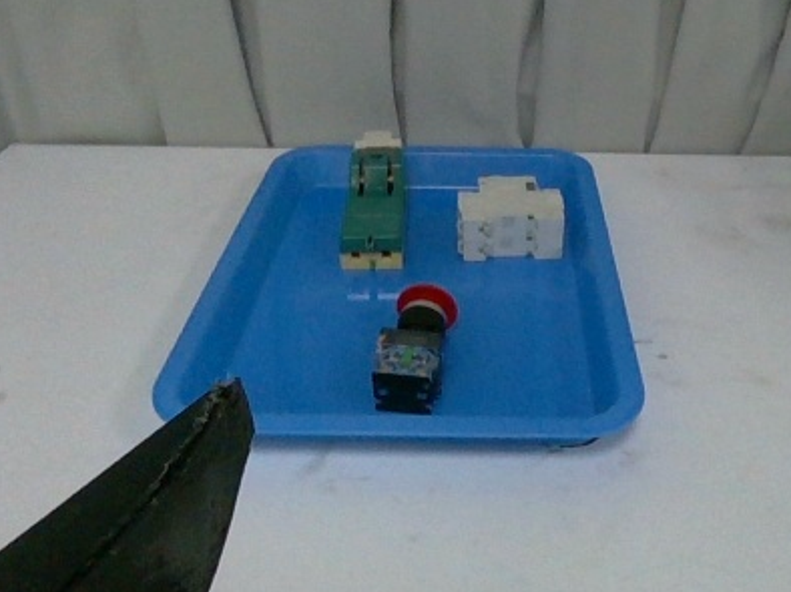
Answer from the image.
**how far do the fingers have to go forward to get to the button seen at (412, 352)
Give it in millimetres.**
That'd be 284 millimetres.

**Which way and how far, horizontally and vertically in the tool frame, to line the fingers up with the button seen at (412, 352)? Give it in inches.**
You'd move 2.1 inches left and 8.8 inches down.

